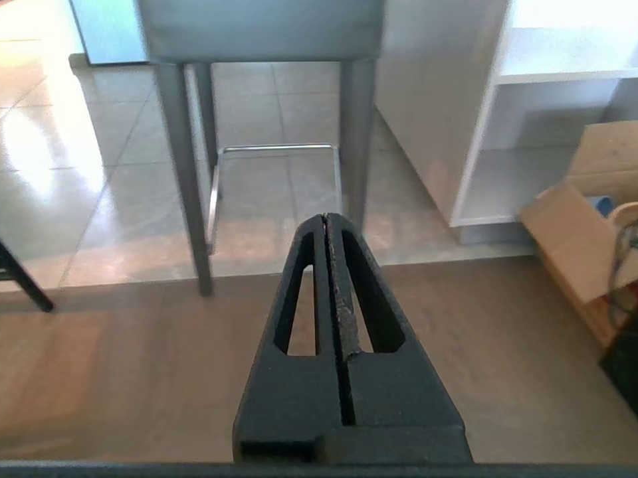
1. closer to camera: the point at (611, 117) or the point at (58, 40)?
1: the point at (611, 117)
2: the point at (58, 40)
1
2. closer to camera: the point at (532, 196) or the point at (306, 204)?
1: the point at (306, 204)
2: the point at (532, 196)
2
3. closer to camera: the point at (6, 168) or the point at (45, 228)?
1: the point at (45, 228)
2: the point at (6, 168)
1
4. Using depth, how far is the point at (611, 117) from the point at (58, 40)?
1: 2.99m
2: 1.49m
1
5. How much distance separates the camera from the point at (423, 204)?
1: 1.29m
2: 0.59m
1
